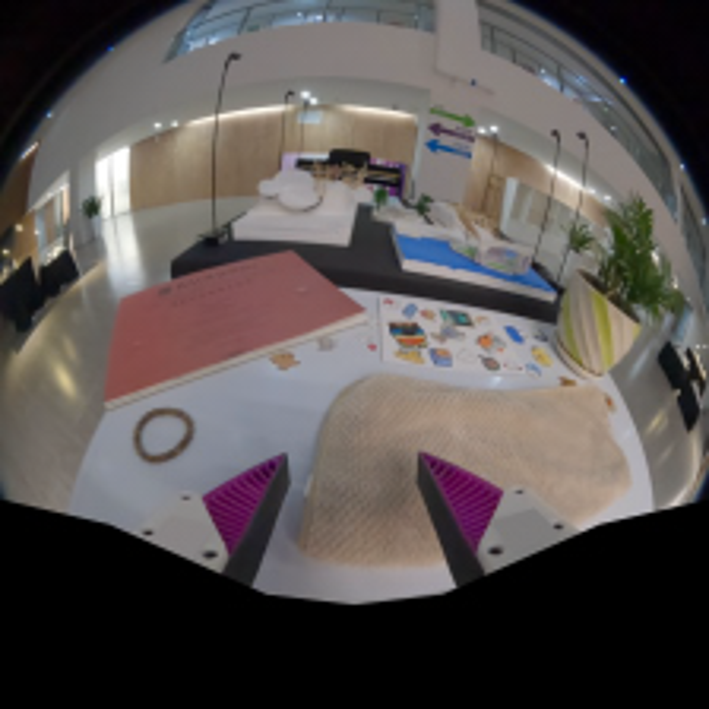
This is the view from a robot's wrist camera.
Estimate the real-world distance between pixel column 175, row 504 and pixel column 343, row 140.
about 5629 millimeters

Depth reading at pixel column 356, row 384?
about 300 millimeters

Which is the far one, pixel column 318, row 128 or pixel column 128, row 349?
pixel column 318, row 128

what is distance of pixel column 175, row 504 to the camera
about 80 millimeters

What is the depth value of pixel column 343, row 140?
about 4019 millimeters

